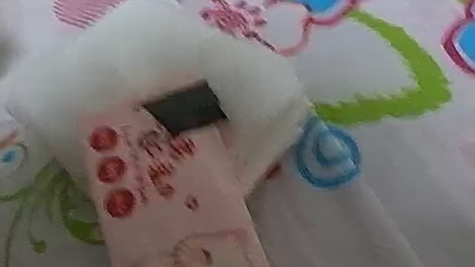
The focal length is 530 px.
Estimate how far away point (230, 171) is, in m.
0.147
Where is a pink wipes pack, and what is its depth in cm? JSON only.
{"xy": [197, 264], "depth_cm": 13.3}
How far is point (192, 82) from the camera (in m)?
0.158
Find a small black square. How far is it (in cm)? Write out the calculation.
Pixel: (186, 109)
Edges: (159, 122), (219, 99)
Size in the image = √((219 - 159)² + (122 - 99)²) = 64 px
Physical size ≈ 1.9 cm
Distance = focal length · physical size / size in the image = 530 · 1.9 / 64 = 15.7 cm
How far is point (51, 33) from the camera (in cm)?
22.8
